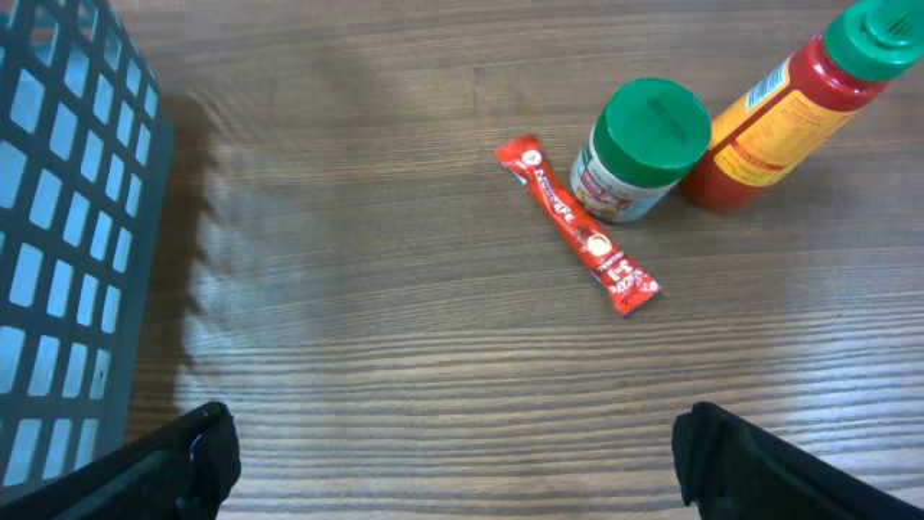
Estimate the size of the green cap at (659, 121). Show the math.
Real size: about 6.8 cm
Opposite edges: (621, 180), (683, 87)
Apparent size = sqrt((683 - 621)^2 + (180 - 87)^2) = 112 px
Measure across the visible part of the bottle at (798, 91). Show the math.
Real size: about 4.8 cm
Opposite edges: (778, 67), (833, 132)
Apparent size = sqrt((833 - 778)^2 + (132 - 67)^2) = 85 px
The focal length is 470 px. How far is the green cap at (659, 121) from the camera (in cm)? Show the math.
Depth = focal length * real size / apparent size = 470 * 6.8 / 112 = 28.5 cm
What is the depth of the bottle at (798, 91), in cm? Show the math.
Depth = focal length * real size / apparent size = 470 * 4.8 / 85 = 26.5 cm
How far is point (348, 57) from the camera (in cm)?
39.3
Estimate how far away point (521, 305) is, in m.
0.330
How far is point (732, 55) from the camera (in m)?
0.406
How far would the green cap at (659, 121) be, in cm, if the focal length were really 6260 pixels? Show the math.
Depth = focal length * real size / apparent size = 6260 * 6.8 / 112 = 380.1 cm
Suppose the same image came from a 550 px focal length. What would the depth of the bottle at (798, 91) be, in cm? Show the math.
Depth = focal length * real size / apparent size = 550 * 4.8 / 85 = 31.1 cm
